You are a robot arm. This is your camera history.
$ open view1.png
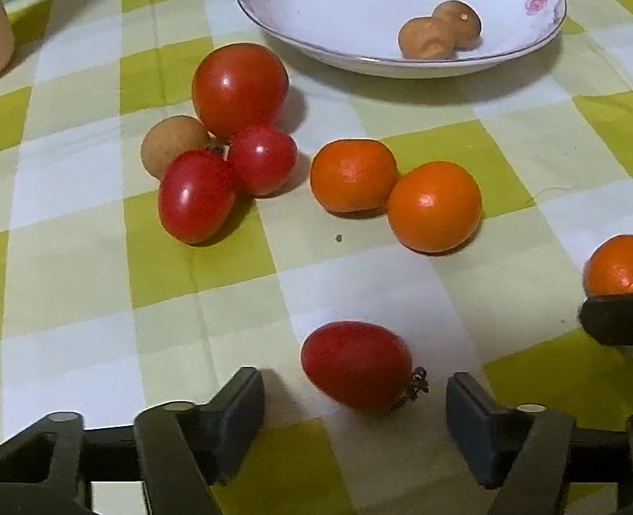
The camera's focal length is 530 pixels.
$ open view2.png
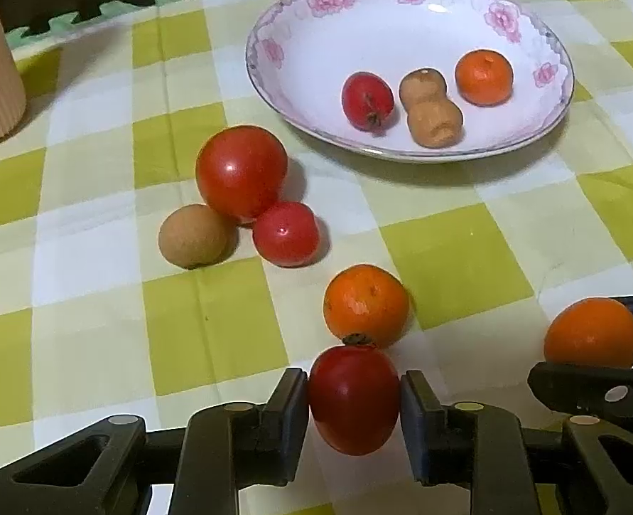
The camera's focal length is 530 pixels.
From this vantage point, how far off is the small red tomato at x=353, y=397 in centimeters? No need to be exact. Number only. 14
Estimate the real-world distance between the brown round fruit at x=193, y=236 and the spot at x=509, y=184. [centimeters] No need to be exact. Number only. 16
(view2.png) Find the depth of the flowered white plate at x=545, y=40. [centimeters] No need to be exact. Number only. 28
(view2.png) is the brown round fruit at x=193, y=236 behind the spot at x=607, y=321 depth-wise yes
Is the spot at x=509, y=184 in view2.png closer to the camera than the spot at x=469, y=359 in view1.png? no
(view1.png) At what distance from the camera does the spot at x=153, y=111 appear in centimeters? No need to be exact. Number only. 25
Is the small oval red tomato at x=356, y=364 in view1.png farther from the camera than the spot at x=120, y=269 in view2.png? no
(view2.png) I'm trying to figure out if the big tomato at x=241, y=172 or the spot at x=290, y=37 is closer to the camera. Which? big tomato at x=241, y=172
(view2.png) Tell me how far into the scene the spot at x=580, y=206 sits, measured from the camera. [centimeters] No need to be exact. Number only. 25
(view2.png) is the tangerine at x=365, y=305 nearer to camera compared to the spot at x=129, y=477 no
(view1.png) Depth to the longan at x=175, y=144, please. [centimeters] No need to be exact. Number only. 21
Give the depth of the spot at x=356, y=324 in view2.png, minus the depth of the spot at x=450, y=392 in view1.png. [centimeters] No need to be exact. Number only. 6
